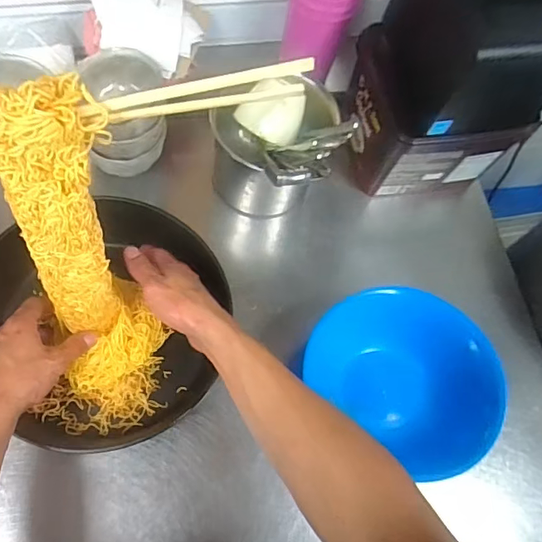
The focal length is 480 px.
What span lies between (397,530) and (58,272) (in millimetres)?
333

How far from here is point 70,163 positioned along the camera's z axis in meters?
0.302

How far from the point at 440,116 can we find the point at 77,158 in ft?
1.456

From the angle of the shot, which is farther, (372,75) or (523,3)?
(372,75)

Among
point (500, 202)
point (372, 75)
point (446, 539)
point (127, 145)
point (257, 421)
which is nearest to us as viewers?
point (446, 539)

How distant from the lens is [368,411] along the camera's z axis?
0.608m

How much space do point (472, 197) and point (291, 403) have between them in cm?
51.3

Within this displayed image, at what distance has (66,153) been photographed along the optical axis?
294 millimetres

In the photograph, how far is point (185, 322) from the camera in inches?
17.32

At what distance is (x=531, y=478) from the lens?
590 millimetres

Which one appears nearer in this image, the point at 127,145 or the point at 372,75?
the point at 127,145

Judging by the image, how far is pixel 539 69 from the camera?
22.81 inches

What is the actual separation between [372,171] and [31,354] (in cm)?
51.9

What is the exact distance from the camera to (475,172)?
73.9 centimetres

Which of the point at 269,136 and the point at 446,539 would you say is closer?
the point at 446,539

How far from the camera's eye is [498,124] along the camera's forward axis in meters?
0.648

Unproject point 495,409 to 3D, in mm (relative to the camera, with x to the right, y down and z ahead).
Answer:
(236, 152, 545)

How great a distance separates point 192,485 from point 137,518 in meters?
0.070

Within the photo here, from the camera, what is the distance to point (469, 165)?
2.359 ft

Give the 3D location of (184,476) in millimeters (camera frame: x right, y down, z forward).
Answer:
(-98, 233, 514)

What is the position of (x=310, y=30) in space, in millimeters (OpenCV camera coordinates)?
(41, -298, 693)

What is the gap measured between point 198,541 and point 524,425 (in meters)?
0.416

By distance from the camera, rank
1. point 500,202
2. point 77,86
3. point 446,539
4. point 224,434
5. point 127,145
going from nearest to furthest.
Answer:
1. point 77,86
2. point 446,539
3. point 224,434
4. point 127,145
5. point 500,202
